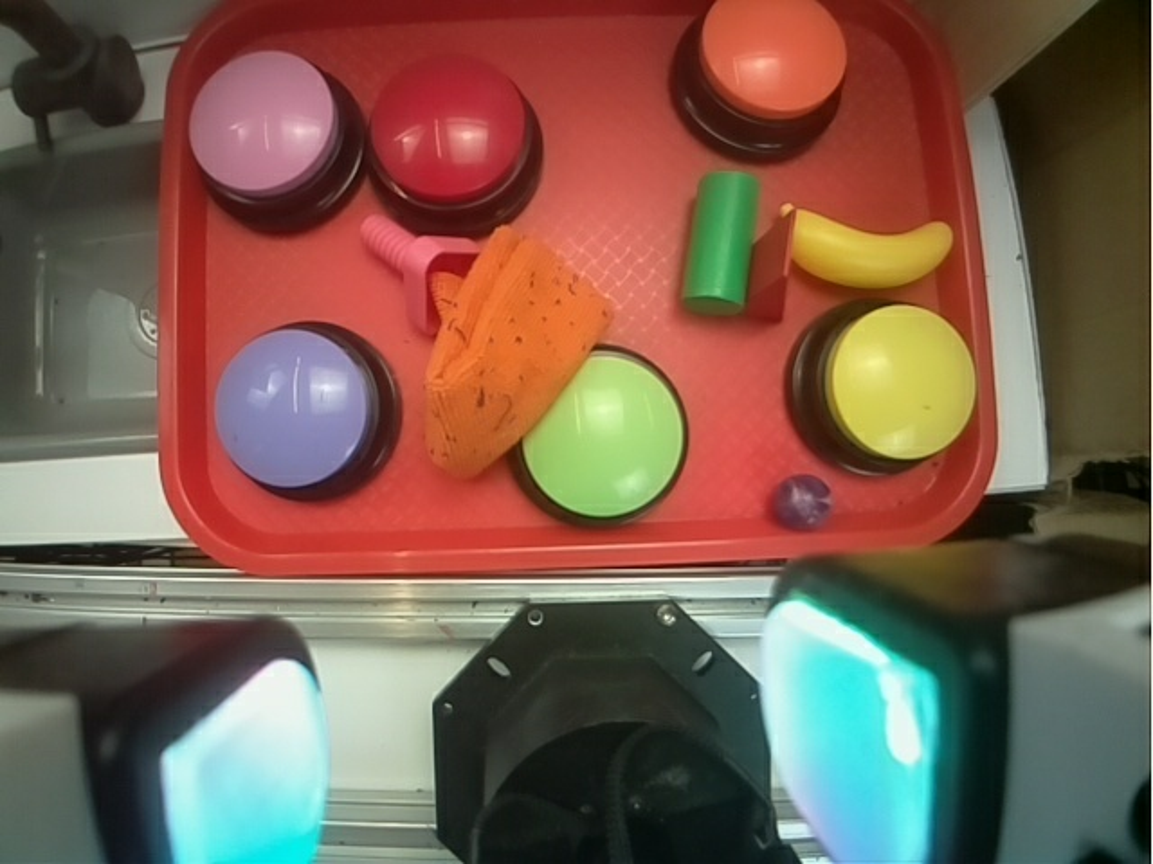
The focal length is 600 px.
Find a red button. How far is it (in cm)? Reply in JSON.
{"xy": [453, 132], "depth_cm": 26.2}
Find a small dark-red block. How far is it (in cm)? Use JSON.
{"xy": [775, 269], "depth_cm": 25.9}
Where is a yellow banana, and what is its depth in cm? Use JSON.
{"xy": [872, 251], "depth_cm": 27.7}
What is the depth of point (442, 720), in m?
0.272
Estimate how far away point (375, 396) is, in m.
0.274
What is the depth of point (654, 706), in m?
0.219
